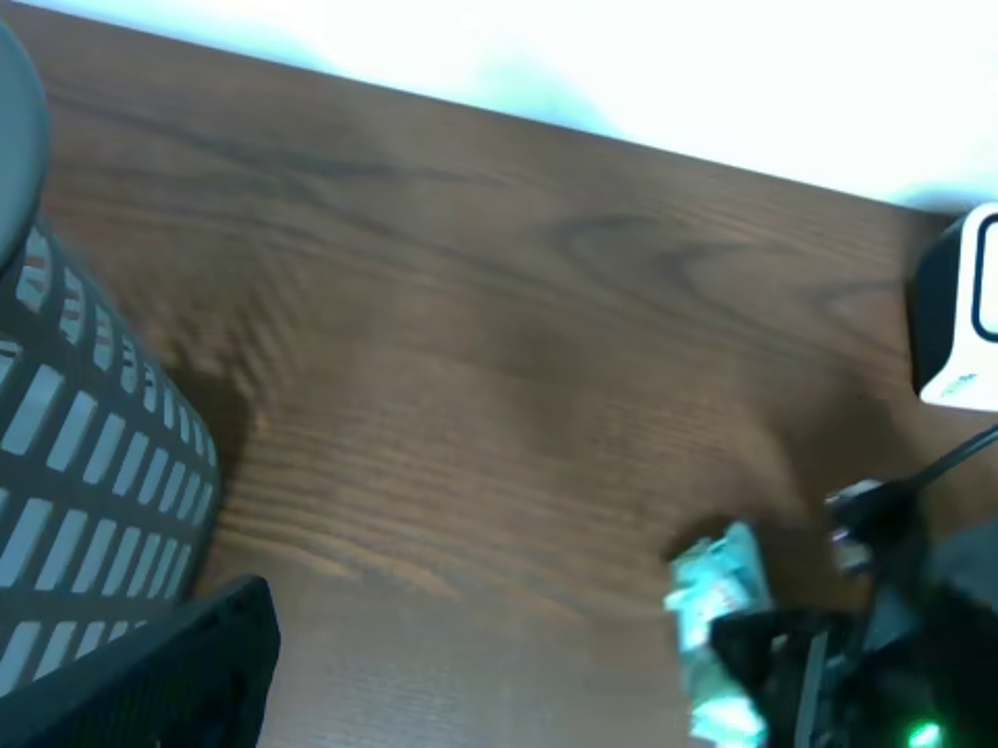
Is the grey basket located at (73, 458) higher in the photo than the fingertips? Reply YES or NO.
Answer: YES.
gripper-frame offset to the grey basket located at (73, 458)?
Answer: The gripper should go 6.9 inches left, 2.1 inches down and 4.7 inches forward.
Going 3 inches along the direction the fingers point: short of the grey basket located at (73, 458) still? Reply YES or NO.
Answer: YES.
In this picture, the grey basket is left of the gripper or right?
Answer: From what I can see, left.
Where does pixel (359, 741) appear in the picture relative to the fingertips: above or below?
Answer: In the picture, pixel (359, 741) is below the fingertips.
